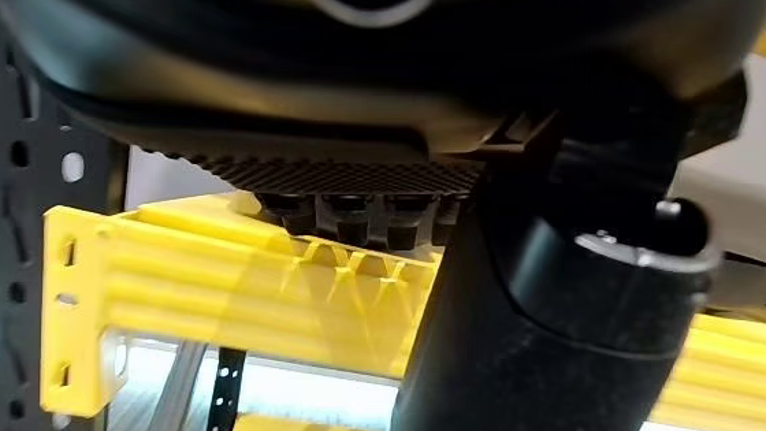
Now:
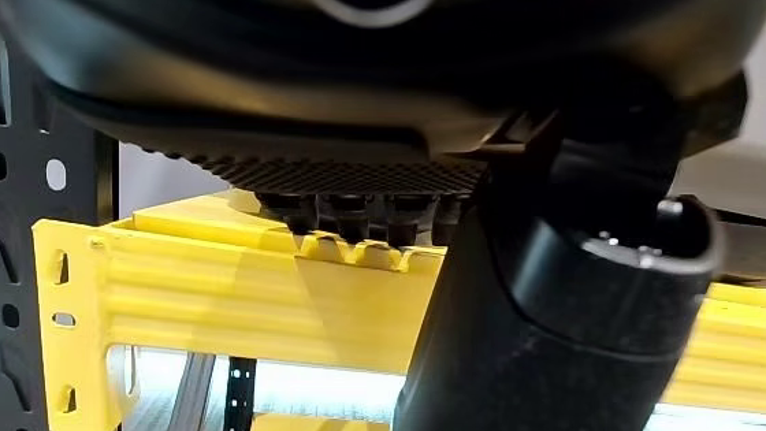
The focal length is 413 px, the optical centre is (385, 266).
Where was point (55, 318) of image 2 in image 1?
[59, 297]
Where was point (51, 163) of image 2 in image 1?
[69, 156]
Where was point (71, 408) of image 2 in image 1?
[64, 383]
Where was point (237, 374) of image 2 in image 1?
[225, 373]
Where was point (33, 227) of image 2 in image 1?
[46, 214]
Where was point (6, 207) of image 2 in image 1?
[24, 193]
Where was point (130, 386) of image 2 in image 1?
[121, 369]
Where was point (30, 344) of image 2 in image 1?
[33, 320]
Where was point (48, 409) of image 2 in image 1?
[42, 383]
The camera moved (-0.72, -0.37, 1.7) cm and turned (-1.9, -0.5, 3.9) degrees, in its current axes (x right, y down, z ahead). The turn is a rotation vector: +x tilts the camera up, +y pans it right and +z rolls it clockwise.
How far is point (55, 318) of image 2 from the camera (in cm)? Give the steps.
Same point in image 1: (59, 297)
Lens distortion: small
With the camera's turn undone = (59, 297) rotated by (1.9, 0.5, -3.9) degrees = (68, 305)
Parallax in x = 68 - 55 = 13 px
Pixels from centre = 68 - 385 = -317 px
Depth = (focal length * move right - pixels from centre * move ahead) / parallax = (413 * (-0.72) - (-317) * 1.7) / 13 = (-297.36 - (-538.9)) / 13 = 241.54 / 13 = 18.6 cm
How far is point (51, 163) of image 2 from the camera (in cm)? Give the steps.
Same point in image 1: (69, 156)
Lens distortion: small
With the camera's turn undone = (69, 156) rotated by (1.9, 0.5, -3.9) degrees = (65, 164)
Parallax in x = 65 - 51 = 14 px
Pixels from centre = 65 - 385 = -320 px
Depth = (focal length * move right - pixels from centre * move ahead) / parallax = (413 * (-0.72) - (-320) * 1.7) / 14 = (-297.36 - (-544)) / 14 = 246.64 / 14 = 17.6 cm
